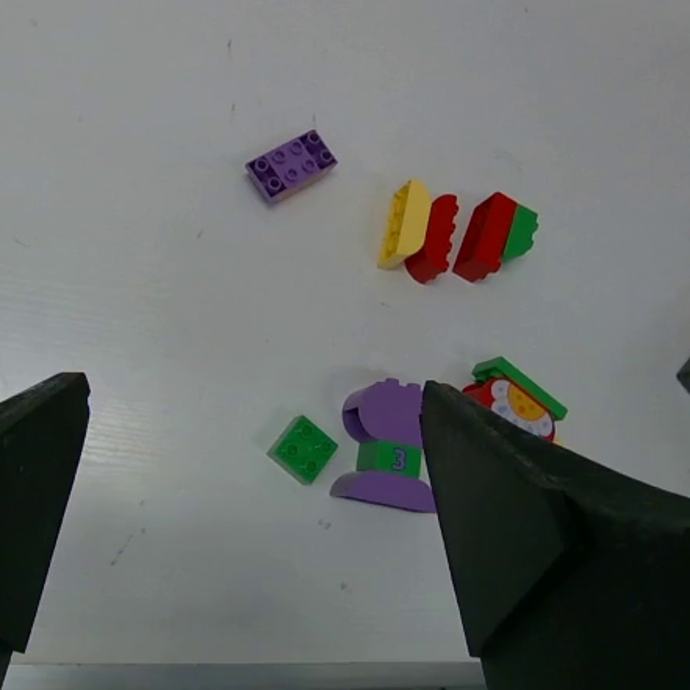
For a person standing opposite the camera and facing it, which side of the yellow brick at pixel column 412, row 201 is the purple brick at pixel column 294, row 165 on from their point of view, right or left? right
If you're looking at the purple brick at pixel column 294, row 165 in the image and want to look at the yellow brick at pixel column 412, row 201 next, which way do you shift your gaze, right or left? right
